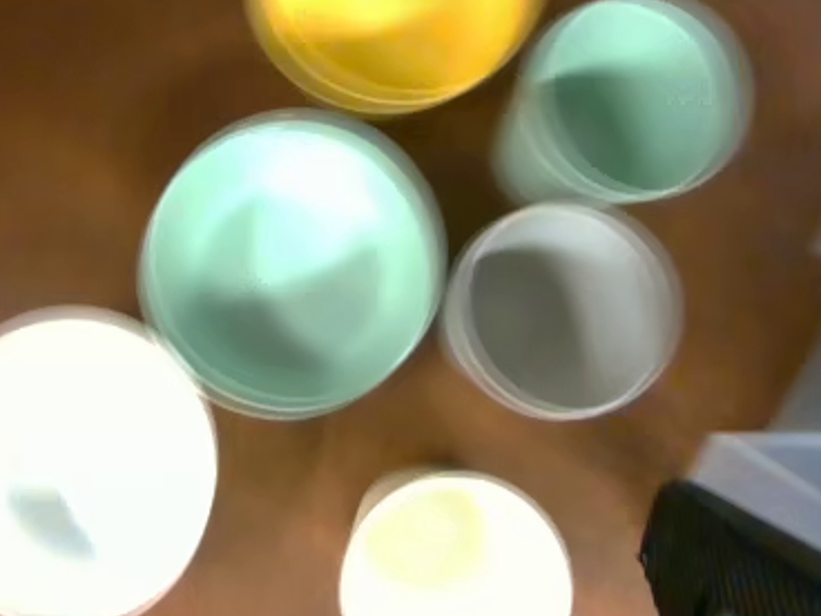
Fingertips: closer than 46 cm to the green cup at (293, 246)?
Yep.
Fingertips: closer than 10 cm to the container at (565, 295)?
Nope.
